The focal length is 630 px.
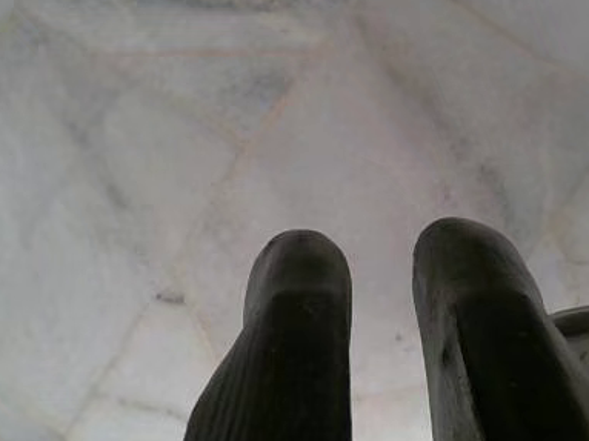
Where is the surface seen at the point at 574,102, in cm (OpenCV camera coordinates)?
(28.2, -12.0, 62.7)

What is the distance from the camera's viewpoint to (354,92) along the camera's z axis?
672 millimetres

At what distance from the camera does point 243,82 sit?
69.6 centimetres

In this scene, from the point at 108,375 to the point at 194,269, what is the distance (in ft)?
0.516

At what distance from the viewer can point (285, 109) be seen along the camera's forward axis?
27.01 inches

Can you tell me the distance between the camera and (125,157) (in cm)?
72.1

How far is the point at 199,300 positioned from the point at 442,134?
1.039 feet

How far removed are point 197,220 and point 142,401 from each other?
213 millimetres

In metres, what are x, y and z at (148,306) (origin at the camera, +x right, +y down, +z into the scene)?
(-0.162, 0.096, 0.717)

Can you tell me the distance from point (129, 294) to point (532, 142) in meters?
0.463

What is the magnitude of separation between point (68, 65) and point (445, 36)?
0.418 m

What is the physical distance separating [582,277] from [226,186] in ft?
1.255

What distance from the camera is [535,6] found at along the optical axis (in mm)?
636

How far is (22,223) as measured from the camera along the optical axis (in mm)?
745

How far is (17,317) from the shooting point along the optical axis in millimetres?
747

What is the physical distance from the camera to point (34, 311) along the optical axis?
743 millimetres

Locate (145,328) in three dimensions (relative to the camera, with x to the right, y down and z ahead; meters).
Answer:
(-0.165, 0.120, 0.719)

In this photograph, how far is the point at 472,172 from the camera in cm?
64.7
